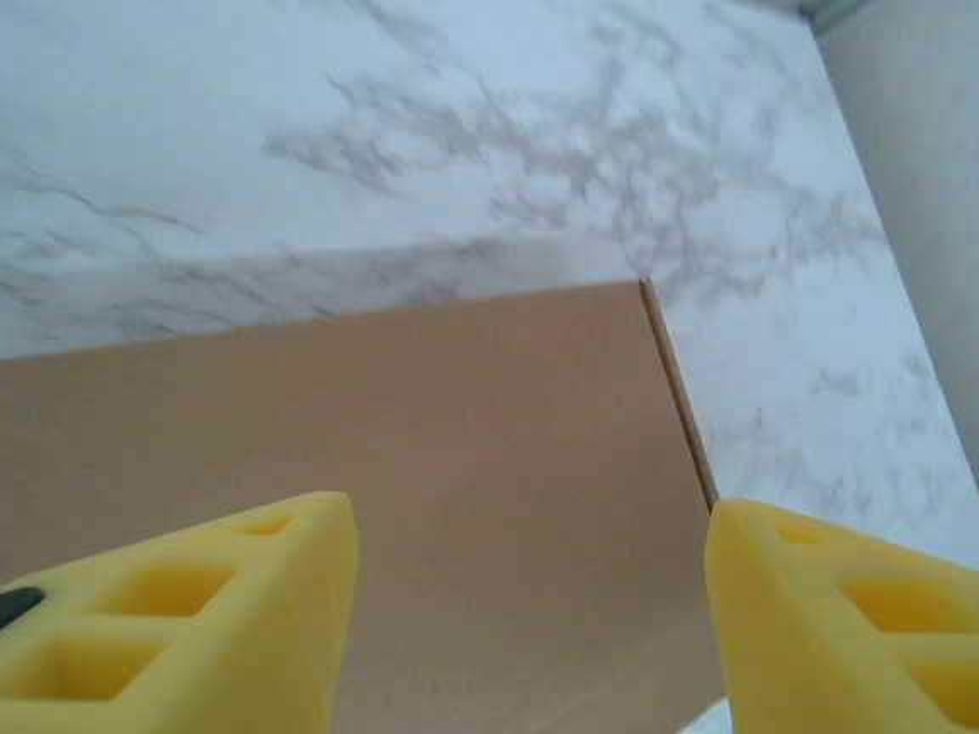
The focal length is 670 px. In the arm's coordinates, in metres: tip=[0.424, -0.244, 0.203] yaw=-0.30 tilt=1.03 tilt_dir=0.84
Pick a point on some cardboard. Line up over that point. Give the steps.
Cardboard: at (509, 440)
Spot straight below the gripper: (238, 557)
Gap right in the image ≈ 0.085 m
Gap up in the image ≈ 0.046 m
Image right, in the arm's axes = (cos(yaw), sin(yaw)) = (cos(-0.30), sin(-0.30)) = (0.955, -0.296)
Image up, in the arm's axes = (-sin(yaw), cos(yaw)) = (0.296, 0.955)
Move = gap right · image right + gap up · image up = 0.085 · (0.955, -0.296) + 0.046 · (0.296, 0.955) = (0.095, 0.019) m
Goal = tip + move = (0.424, -0.244) + (0.095, 0.019) = (0.519, -0.225) m
Distance to move = √(0.095² + 0.019²) = 0.097 m
Lined up already (within 0.02 m)? 0.097 ≥ 0.02, so no
